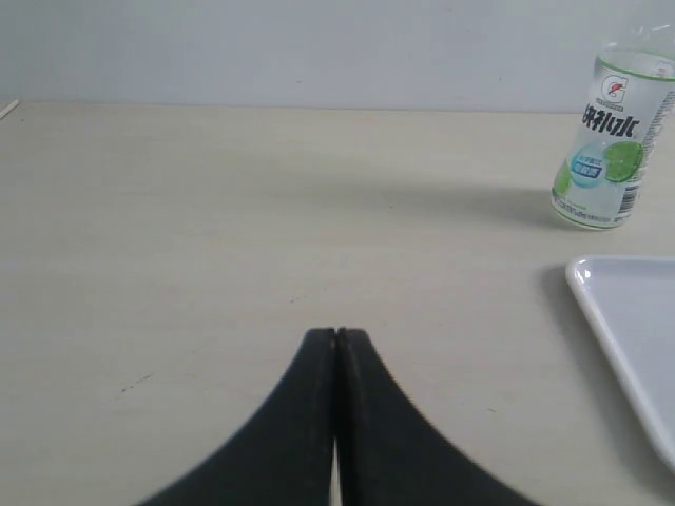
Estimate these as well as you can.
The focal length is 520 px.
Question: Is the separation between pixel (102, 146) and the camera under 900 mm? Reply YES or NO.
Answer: YES.

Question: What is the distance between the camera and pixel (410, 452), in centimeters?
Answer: I'd say 7.0 cm.

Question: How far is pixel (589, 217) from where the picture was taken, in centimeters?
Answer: That's 46.3 cm.

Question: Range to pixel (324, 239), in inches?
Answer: The depth is 17.4 in.

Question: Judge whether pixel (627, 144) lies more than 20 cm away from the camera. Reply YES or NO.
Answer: YES.

